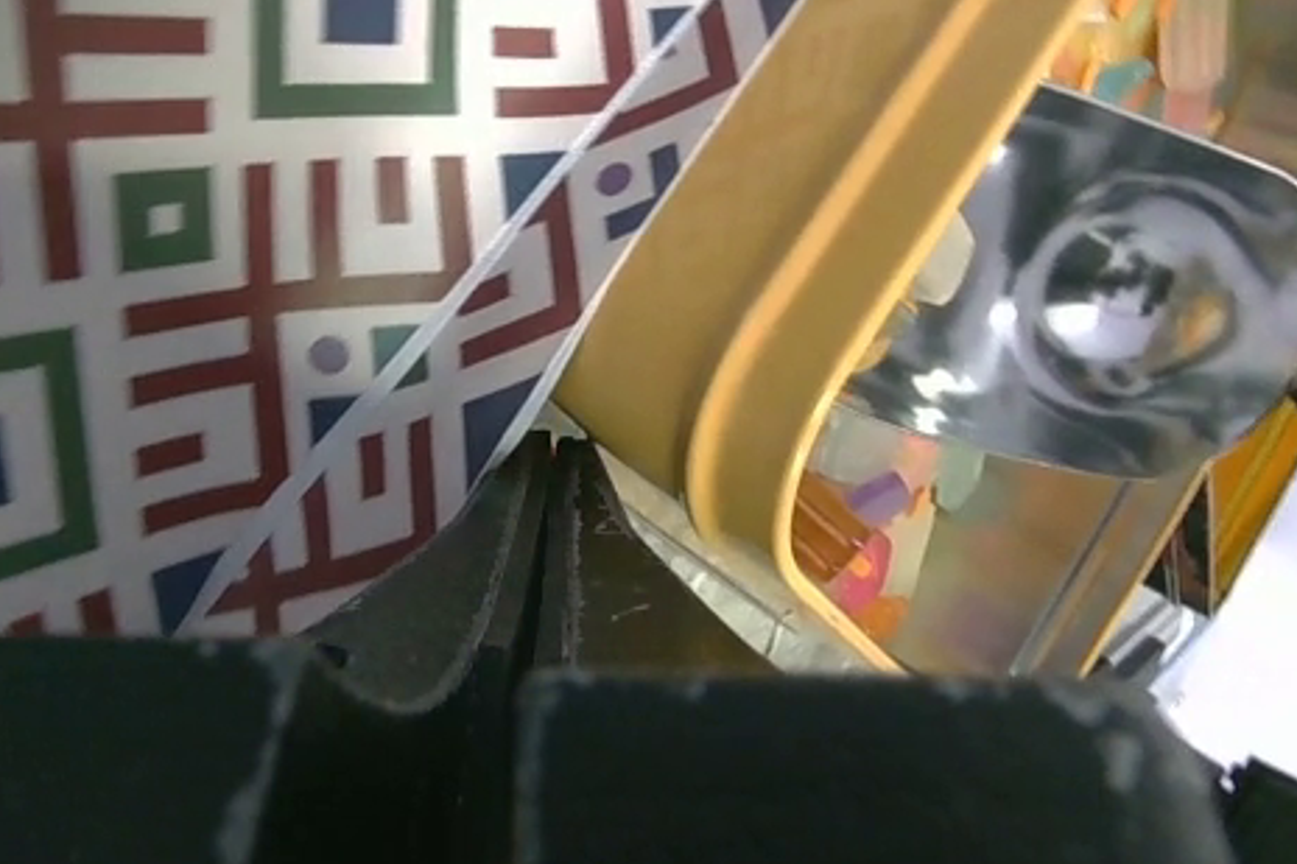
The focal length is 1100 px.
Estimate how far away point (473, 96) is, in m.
0.13
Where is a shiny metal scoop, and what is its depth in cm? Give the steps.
Position in the image: (1139, 311)
Opposite edges: (1046, 462), (1170, 130)
Span in the image = √((1170 - 1046)² + (462 - 130)²) = 354 px
Real span ≈ 6.2 cm
Distance = focal length × real span / span in the image = 1100 × 6.2 / 354 = 19.3 cm
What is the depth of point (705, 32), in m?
0.14
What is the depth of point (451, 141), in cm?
12.9
